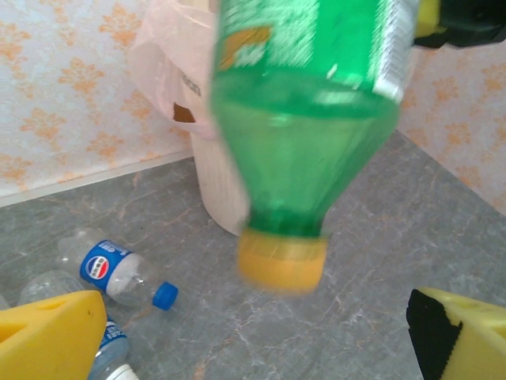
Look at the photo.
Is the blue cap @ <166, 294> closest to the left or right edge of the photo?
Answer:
Left.
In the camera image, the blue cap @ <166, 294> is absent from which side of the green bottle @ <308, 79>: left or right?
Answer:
Right.
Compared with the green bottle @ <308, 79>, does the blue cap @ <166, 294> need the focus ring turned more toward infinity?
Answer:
Yes.
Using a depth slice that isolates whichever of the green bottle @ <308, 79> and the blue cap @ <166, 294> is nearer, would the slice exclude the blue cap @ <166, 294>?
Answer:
Yes.
